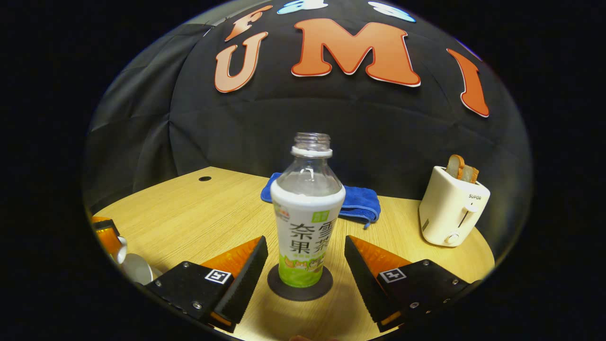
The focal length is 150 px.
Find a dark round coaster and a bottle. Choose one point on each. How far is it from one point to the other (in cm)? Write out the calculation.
Dark round coaster: at (323, 287), depth ≈ 13.4 cm
Bottle: at (308, 190), depth ≈ 9.0 cm
Difference across the image ≈ 14.7 cm
Depth difference = 13.4 - 9.0 = 4.4 cm
Straight-line distance = √(difference across the image² + depth difference²) = √(14.7² + 4.4²) = 15.3 cm
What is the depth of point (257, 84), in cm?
38.5
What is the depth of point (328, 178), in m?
0.097
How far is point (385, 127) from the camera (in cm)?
32.6
